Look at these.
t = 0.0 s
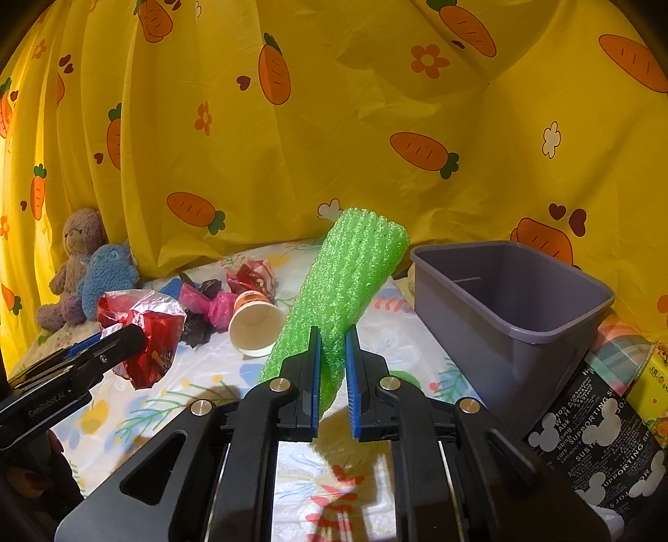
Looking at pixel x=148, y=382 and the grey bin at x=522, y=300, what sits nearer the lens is pixel x=148, y=382.
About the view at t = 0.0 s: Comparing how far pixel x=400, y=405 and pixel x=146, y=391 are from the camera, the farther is pixel x=146, y=391.
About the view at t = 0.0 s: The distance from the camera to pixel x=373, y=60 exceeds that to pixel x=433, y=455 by 36.4 cm.
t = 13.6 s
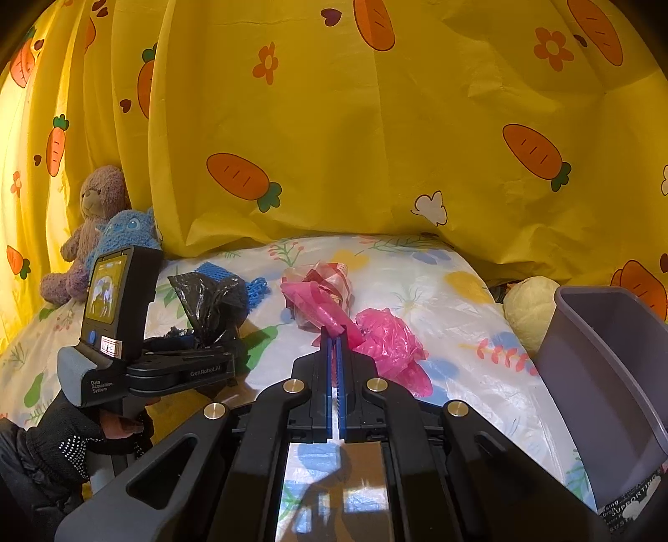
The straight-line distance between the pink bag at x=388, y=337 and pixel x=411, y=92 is 32.1 cm.
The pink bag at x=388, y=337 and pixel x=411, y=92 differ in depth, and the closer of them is the pink bag at x=388, y=337.
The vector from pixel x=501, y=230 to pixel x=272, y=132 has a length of 44.6 cm.
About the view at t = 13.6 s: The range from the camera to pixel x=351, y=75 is 26.2 cm.
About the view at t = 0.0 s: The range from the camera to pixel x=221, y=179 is 51.6 cm.
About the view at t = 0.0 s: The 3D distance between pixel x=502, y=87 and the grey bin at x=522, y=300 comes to 44.6 cm.
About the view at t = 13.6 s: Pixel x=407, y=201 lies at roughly 35.5 cm from the camera.
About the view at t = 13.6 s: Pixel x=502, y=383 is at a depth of 18.8 cm.
